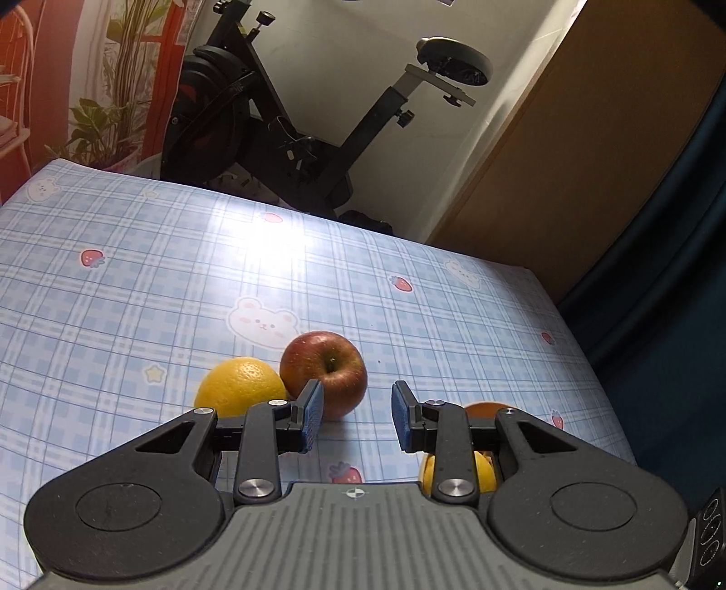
The estimated depth of the point at (x=376, y=271) from the camera is 0.41 meters.
Measured in 3D, the distance from the point at (x=376, y=271) to the point at (x=581, y=189) is 0.43 meters.
The point at (x=312, y=235) lies at a distance from the point at (x=131, y=65) of about 0.74 meters.
Of the point at (x=451, y=162) and the point at (x=419, y=256), the one farther from the camera is the point at (x=451, y=162).
The point at (x=131, y=65) lies at roughly 0.53 meters from the camera.
